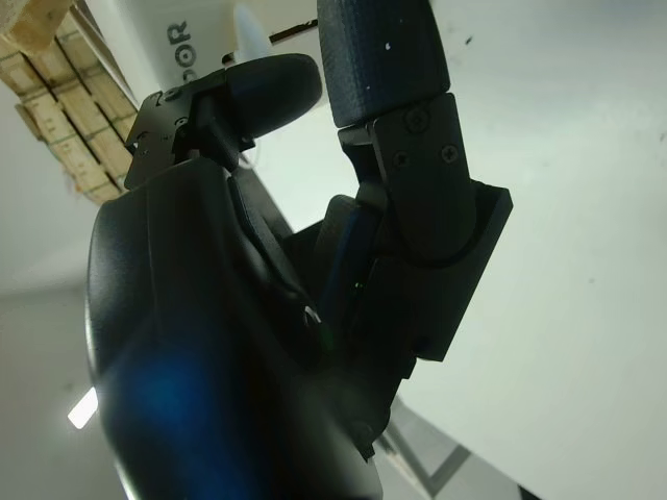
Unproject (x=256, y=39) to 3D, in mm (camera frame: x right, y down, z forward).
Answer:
(-26, -78, 119)

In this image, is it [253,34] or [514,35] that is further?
[514,35]

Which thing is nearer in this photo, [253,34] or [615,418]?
[253,34]

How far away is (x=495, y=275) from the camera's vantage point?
10.84 inches

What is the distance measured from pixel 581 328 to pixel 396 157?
272 millimetres

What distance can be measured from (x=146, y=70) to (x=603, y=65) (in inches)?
7.92

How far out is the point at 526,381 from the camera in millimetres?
327

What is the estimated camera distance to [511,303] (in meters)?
0.280

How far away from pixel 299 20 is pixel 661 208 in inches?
7.97

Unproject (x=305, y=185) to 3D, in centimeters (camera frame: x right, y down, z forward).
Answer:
(-3.2, -9.1, 50.3)

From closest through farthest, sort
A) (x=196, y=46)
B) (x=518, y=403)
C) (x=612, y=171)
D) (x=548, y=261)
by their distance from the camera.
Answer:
1. (x=196, y=46)
2. (x=612, y=171)
3. (x=548, y=261)
4. (x=518, y=403)

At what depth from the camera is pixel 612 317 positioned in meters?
0.208

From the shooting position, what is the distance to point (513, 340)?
306mm

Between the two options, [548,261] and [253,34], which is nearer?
[253,34]

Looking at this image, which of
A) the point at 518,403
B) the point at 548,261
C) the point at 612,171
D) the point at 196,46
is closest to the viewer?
the point at 196,46

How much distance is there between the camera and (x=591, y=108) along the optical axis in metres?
0.155

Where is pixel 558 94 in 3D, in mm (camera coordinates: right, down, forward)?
(124, -79, 163)

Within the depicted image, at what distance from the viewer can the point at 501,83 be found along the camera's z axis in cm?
18.1

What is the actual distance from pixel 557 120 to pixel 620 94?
0.030 meters

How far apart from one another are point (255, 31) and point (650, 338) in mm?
284

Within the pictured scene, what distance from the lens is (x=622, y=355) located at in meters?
0.216

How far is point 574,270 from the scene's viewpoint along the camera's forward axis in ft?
0.695

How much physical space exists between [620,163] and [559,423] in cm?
30.0
